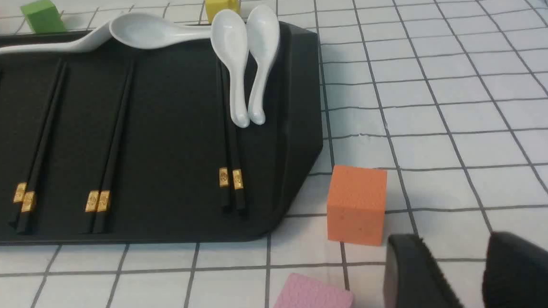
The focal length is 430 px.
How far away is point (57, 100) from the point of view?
0.45 m

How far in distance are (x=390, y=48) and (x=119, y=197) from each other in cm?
32.4

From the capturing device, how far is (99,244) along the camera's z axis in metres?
0.31

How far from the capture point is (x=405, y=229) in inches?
11.88

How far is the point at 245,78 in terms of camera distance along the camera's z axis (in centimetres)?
43.9

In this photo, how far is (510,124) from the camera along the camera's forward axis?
372 mm

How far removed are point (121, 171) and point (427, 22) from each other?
15.07 inches

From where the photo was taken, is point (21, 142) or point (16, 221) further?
point (21, 142)

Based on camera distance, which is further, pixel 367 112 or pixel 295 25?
pixel 295 25

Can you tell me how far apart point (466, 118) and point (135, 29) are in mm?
359

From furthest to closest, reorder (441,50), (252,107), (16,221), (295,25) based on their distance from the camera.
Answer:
(295,25), (441,50), (252,107), (16,221)

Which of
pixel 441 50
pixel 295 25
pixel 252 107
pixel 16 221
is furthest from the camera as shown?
pixel 295 25

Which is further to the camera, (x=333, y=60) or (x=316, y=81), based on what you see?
(x=333, y=60)

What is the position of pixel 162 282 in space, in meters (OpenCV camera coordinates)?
(-0.074, 0.085, 0.287)

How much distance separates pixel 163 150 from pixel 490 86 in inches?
12.24

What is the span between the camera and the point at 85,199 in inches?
13.52

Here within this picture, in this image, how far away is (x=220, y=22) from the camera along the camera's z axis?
0.46 m

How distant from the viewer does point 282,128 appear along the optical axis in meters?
0.37

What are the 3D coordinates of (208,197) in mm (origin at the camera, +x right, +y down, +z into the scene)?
(-50, 34, 332)

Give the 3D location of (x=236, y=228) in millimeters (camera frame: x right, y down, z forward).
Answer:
(-27, 53, 309)

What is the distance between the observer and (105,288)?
0.949ft

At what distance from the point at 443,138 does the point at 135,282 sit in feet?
0.88

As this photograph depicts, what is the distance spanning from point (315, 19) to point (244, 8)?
4.05 inches
